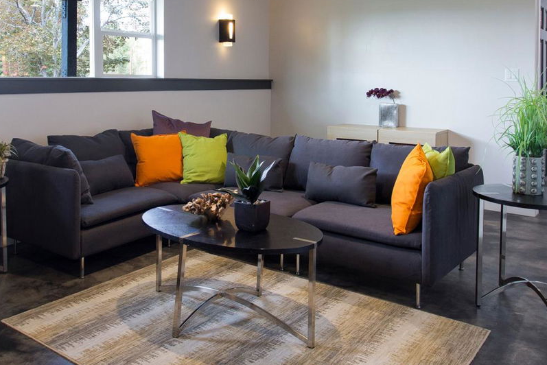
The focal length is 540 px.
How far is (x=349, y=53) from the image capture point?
6.31 meters

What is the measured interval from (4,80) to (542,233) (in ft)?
15.4

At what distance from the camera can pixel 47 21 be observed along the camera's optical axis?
444 centimetres

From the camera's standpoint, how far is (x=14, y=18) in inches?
165

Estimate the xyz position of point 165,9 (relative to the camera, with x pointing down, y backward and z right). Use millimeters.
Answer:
(-1819, -5394, -1138)

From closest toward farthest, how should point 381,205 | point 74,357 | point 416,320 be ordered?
1. point 74,357
2. point 416,320
3. point 381,205

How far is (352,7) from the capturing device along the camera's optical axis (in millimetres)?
6212

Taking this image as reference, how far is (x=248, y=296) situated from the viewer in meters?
3.40

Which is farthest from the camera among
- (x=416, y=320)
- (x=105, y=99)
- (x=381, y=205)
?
(x=105, y=99)

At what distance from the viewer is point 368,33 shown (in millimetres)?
6148

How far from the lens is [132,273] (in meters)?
3.74

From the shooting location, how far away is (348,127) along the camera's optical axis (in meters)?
6.06

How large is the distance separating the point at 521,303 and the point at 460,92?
282cm

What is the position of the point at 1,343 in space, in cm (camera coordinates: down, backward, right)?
(81, -273, -138)

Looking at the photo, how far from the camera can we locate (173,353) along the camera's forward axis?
106 inches

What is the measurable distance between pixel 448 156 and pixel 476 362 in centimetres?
130

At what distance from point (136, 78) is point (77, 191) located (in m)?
2.02

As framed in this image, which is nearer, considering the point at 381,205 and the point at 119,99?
the point at 381,205

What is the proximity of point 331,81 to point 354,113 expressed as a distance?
0.49m

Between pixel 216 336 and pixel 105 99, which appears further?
pixel 105 99

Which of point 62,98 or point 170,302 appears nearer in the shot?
point 170,302

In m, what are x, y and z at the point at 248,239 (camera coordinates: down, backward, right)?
(0.28, -2.77, -0.14)

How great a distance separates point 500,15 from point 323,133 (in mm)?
2358
